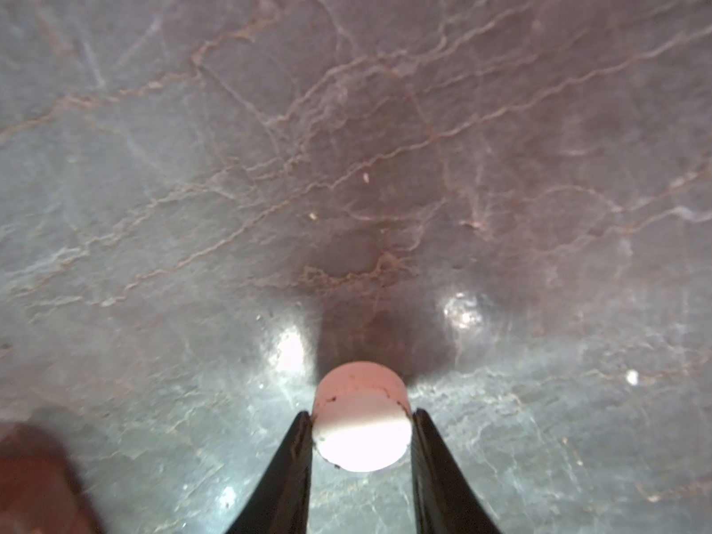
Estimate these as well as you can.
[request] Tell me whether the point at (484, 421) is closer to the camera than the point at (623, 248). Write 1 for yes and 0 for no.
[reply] 0
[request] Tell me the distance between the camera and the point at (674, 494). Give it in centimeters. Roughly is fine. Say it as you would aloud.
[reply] Thirteen centimetres.
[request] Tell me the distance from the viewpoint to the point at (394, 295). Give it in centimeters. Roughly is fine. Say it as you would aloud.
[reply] Ten centimetres.
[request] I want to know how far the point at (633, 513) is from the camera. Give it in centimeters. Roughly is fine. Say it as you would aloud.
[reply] Thirteen centimetres.
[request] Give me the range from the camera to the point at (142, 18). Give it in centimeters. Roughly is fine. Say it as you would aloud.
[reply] Seven centimetres.
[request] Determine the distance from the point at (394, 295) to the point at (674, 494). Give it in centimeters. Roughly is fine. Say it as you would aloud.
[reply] Fifteen centimetres.
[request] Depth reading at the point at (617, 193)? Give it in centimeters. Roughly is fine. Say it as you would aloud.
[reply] Eight centimetres.
